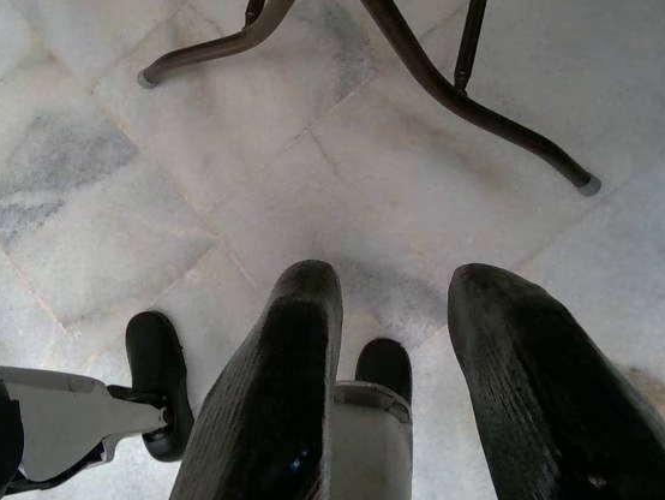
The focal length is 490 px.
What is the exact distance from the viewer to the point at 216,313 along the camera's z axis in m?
0.666

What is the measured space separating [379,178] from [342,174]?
0.169 ft

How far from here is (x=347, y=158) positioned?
0.673m

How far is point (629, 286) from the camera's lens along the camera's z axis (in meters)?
0.625

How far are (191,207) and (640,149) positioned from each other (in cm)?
61.2

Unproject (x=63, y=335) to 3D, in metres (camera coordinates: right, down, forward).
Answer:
(-0.386, 0.123, 0.685)

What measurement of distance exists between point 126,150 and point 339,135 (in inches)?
12.45

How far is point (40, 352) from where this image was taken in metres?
0.686

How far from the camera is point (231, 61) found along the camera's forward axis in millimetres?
709

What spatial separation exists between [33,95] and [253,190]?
39.3cm

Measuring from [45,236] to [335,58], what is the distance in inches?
19.70

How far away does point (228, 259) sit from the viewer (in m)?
0.674

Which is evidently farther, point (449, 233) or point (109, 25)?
point (109, 25)

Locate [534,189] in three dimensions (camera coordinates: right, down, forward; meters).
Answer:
(0.267, -0.080, 0.644)

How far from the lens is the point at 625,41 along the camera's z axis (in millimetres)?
657

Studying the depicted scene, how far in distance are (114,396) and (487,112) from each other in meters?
0.499

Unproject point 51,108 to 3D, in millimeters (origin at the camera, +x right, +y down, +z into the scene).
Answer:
(-434, -217, 732)

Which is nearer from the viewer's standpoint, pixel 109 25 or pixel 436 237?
pixel 436 237

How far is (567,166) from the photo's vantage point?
0.590 meters

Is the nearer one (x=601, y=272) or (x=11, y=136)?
(x=601, y=272)

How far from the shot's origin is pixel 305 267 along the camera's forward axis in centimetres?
9.7
